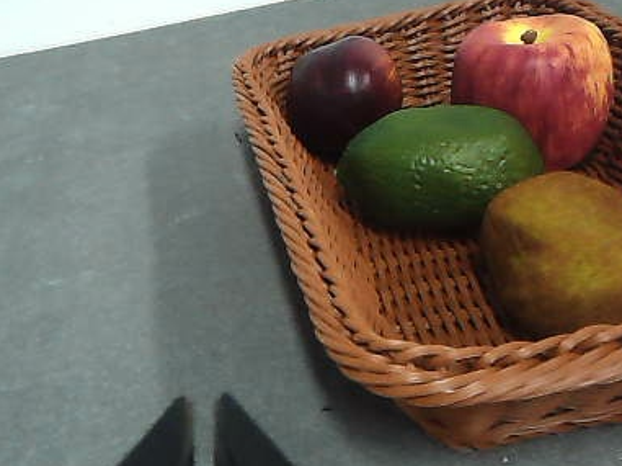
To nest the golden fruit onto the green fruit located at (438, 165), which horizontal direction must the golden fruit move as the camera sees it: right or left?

left

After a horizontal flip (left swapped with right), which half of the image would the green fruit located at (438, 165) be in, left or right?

left

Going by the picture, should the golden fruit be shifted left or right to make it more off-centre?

right

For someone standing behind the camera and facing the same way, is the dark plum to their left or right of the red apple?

left

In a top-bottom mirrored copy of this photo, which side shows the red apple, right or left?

right

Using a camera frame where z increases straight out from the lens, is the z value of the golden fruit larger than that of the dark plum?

no

